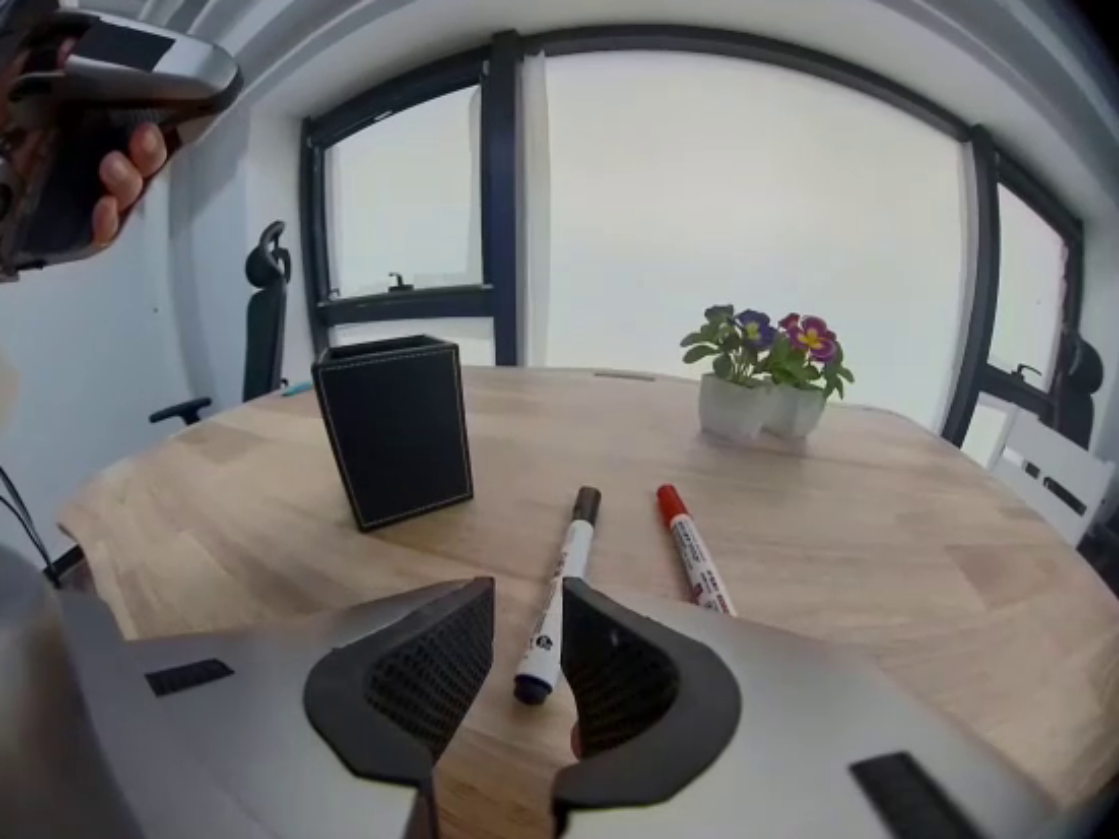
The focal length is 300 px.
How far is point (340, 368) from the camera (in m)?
0.151
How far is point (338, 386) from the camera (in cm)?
15.4
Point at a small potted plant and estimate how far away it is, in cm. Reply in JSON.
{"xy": [734, 342], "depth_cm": 26.6}
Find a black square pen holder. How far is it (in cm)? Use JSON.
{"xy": [390, 401], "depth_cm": 17.3}
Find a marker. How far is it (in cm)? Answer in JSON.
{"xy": [539, 667], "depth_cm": 10.3}
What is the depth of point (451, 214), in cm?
89.2
